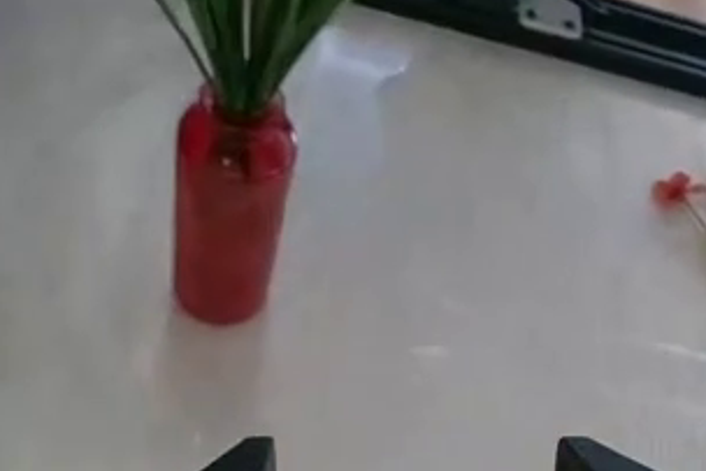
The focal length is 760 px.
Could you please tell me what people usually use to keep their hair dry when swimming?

A swimming cap

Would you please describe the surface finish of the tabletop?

The pale tabletop looks smooth and shiny, with soft reflections on it.

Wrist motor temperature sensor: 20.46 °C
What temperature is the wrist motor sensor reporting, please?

20.46 °C

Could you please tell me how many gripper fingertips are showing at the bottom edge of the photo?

There are two gripper fingertips showing at the bottom edge.

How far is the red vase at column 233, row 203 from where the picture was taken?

32.4 centimeters

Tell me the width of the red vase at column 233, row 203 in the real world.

4.8 centimeters

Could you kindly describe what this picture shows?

A red vase holding long green leaves or stems stands on a pale, glossy surface, with a small red flower-like item at the right, part of a black frame at the top and two dark gripper tips at the bottom.

